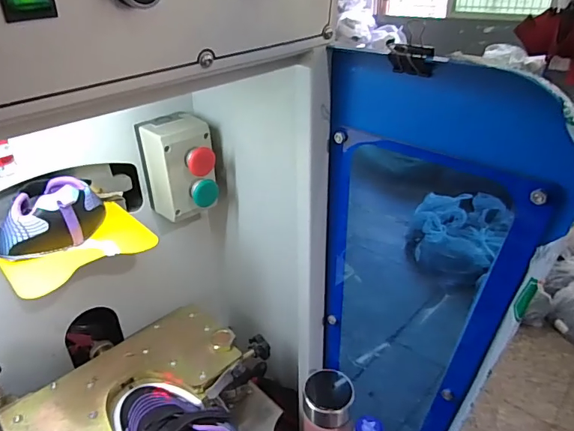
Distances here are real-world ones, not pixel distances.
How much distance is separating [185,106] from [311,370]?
1.325 ft

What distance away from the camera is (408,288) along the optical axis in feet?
7.254

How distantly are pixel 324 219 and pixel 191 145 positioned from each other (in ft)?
0.637

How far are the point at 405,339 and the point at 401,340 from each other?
0.023 meters

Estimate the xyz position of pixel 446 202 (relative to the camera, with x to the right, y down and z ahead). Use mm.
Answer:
(880, -71, 2495)

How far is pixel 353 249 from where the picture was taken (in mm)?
2299

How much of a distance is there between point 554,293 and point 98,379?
2160mm

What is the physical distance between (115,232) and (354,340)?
168.9 centimetres

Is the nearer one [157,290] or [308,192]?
[308,192]

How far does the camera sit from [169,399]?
0.525m

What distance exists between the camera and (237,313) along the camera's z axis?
2.502 feet

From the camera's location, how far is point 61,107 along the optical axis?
26.4cm

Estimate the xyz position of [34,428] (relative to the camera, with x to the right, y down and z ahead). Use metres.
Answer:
(-0.295, 0.248, 0.490)

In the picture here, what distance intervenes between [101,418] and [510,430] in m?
1.622

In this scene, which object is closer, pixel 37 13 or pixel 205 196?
pixel 37 13

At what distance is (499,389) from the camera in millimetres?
1824

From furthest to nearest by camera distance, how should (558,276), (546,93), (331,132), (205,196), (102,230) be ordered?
(558,276) → (205,196) → (102,230) → (331,132) → (546,93)

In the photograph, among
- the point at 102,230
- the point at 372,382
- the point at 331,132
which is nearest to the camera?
the point at 331,132

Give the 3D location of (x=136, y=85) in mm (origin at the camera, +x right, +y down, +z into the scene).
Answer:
(-101, -88, 286)

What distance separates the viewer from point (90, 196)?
1.584 feet

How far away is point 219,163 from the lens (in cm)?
60.5

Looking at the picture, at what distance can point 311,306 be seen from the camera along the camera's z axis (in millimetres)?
544

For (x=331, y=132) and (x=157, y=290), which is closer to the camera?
(x=331, y=132)
